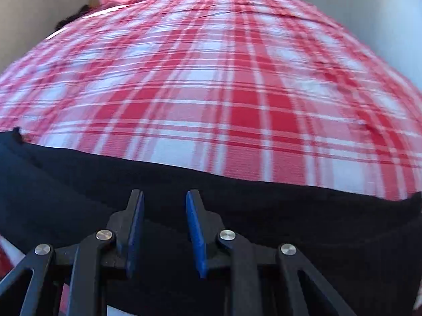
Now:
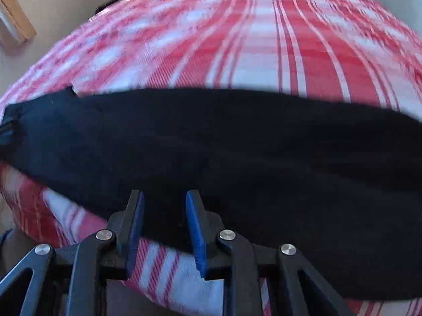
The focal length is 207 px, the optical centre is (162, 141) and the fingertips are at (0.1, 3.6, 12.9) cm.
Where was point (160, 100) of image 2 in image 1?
[87, 163]
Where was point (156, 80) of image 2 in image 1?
[90, 135]
